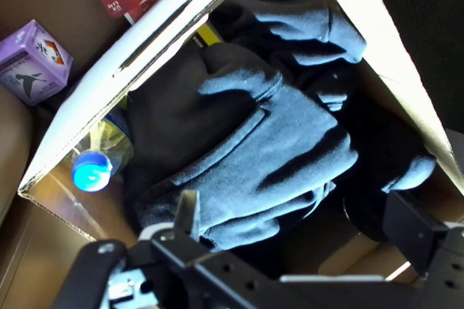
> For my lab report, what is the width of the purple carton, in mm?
Around 86 mm
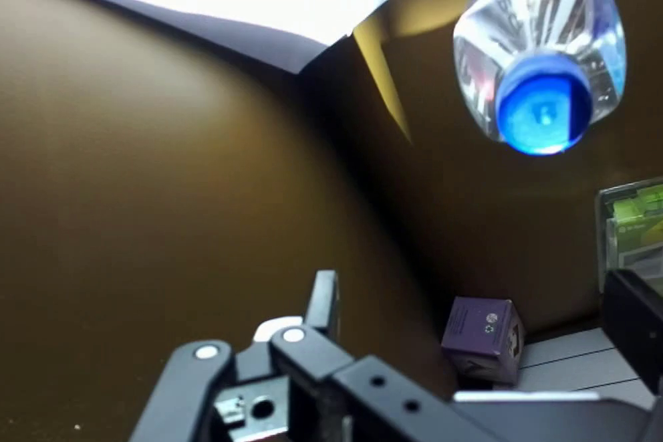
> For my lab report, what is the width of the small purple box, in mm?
Around 84 mm
